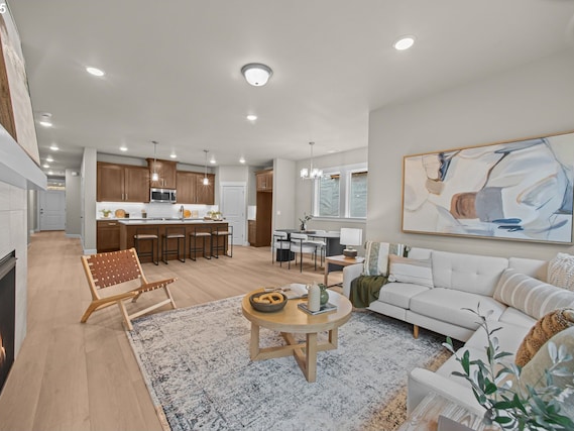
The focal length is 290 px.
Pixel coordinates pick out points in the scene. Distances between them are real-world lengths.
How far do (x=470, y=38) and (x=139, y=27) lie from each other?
277cm

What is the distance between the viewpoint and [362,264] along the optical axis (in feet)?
11.7

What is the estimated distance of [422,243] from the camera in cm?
359

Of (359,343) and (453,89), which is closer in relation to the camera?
(359,343)

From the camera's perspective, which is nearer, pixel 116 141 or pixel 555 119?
pixel 555 119

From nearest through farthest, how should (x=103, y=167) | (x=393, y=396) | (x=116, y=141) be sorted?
(x=393, y=396) < (x=116, y=141) < (x=103, y=167)

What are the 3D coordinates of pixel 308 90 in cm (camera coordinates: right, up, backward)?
(25, 152, -350)

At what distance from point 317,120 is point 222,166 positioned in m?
5.28

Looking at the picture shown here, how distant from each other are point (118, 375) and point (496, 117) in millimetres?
4188

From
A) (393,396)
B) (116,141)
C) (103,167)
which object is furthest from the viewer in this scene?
(103,167)

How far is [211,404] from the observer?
1902 mm

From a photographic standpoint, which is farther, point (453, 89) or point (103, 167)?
point (103, 167)

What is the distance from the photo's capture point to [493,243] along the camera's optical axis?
305 centimetres

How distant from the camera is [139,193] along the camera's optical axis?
7934 millimetres

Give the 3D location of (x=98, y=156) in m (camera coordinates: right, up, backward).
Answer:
(-4.85, 1.50, -7.34)

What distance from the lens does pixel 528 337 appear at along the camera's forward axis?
4.69 feet

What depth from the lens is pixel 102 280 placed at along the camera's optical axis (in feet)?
10.2

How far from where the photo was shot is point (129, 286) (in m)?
4.60

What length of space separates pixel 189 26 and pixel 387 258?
3063mm

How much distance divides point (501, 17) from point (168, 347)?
3.83 metres

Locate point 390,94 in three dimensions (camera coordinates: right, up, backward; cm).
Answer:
(127, 148, -356)

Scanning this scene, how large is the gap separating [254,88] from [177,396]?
10.3 feet

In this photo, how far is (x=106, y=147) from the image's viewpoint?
6.75m
